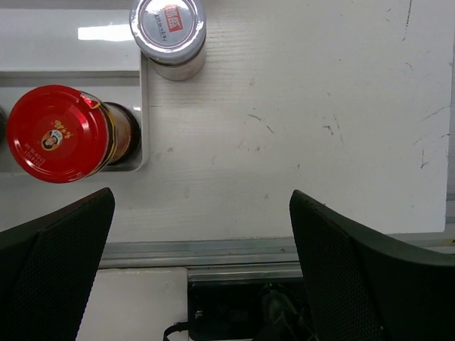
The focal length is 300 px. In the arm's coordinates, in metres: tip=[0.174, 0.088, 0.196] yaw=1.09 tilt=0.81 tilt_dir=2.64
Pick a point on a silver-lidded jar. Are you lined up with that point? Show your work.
Silver-lidded jar: at (168, 23)
Spot straight below the gripper: (204, 165)
Gap right in the picture ~ -0.028 m
Gap up in the picture ~ 0.120 m
Picture right, in the arm's axes = (cos(yaw), sin(yaw)) = (cos(1.09), sin(1.09)) = (0.462, 0.887)
Picture up, in the arm's axes = (-sin(yaw), cos(yaw)) = (-0.887, 0.462)
Move = gap right * picture right + gap up * picture up = -0.028 * (0.462, 0.887) + 0.120 * (-0.887, 0.462) = (-0.119, 0.031) m
Target = tip + move = (0.174, 0.088) + (-0.119, 0.031) = (0.055, 0.119) m
Distance to move = sqrt((-0.119)**2 + 0.031**2) = 0.123 m
Lined up (within 0.02 m)? 0.123 >= 0.02, so no
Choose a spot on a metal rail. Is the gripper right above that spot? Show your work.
Metal rail: at (273, 251)
Spot straight below the gripper: (204, 165)
Gap right in the picture ~ 0.084 m
Gap up in the picture ~ -0.105 m
Picture right, in the arm's axes = (cos(yaw), sin(yaw)) = (cos(1.09), sin(1.09)) = (0.462, 0.887)
Picture up, in the arm's axes = (-sin(yaw), cos(yaw)) = (-0.887, 0.462)
Move = gap right * picture right + gap up * picture up = 0.084 * (0.462, 0.887) + (-0.105) * (-0.887, 0.462) = (0.132, 0.026) m
Target = tip + move = (0.174, 0.088) + (0.132, 0.026) = (0.306, 0.114) m
Distance to move = sqrt(0.132**2 + 0.026**2) = 0.135 m
Lined up (within 0.02 m)? 0.135 >= 0.02, so no
